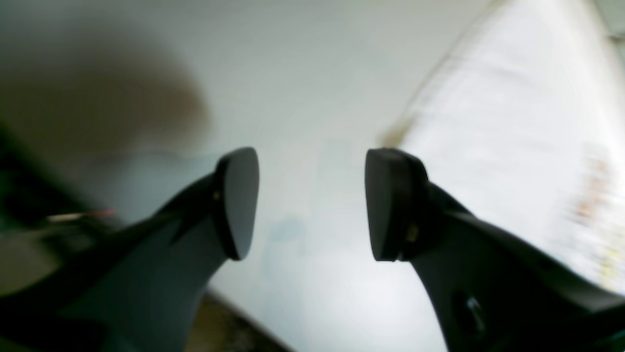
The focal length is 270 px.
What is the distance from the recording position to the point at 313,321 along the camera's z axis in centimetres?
18.7

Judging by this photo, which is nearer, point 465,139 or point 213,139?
point 213,139

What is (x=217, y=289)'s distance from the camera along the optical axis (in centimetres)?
16.3

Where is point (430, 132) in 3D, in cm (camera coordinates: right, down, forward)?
(11.2, -4.6, 26.3)

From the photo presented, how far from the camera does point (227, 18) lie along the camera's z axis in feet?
0.613

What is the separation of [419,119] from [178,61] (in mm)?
210

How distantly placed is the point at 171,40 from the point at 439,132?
0.243 metres

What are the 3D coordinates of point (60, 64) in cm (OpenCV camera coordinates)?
(-13.9, -6.2, 14.1)

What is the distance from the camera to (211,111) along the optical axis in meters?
0.175

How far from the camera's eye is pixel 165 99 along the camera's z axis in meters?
0.163

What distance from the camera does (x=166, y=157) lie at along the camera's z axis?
15.9 centimetres

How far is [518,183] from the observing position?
313 millimetres

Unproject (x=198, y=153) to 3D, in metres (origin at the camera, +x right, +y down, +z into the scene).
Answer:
(-0.075, -0.016, 0.167)

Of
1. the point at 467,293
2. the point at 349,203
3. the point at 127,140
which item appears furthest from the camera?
the point at 349,203

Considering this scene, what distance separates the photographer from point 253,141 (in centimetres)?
18.5

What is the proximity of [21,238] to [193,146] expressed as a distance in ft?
0.304

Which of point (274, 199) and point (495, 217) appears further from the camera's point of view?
point (495, 217)

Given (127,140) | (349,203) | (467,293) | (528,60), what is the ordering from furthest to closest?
(528,60), (349,203), (127,140), (467,293)

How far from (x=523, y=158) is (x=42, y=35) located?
1.447 feet

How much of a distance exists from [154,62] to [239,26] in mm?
65

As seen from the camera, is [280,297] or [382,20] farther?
[382,20]

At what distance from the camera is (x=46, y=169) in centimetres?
13.4

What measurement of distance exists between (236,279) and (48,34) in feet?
0.567
